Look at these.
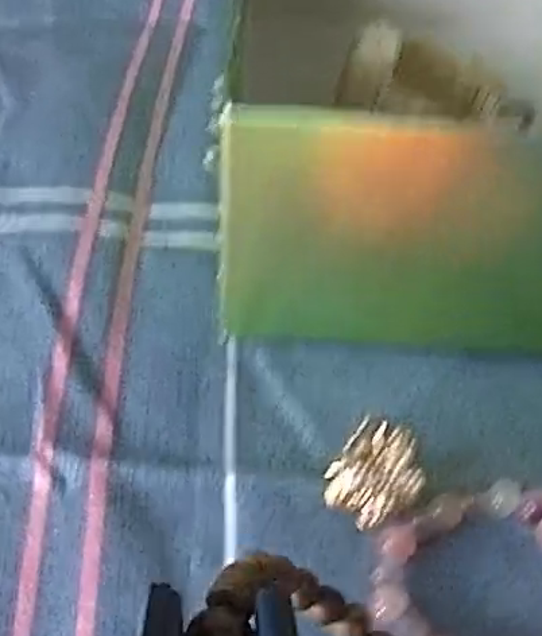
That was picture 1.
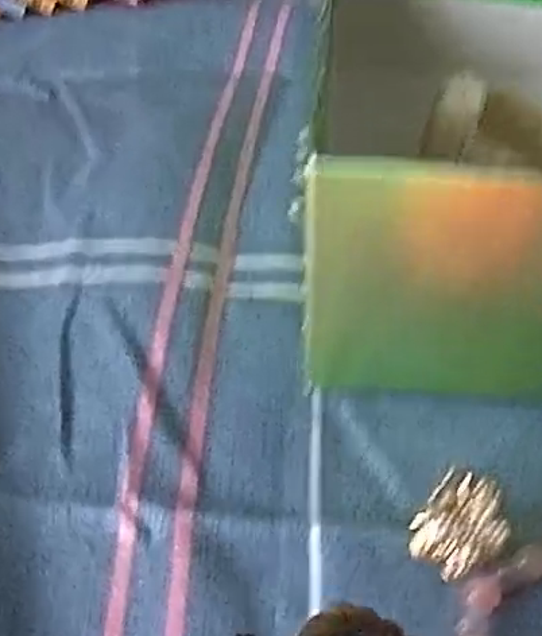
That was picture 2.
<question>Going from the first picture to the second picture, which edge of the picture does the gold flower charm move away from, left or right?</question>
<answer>left</answer>
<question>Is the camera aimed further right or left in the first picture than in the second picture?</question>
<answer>right</answer>
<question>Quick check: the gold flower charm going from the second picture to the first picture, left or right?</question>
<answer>left</answer>
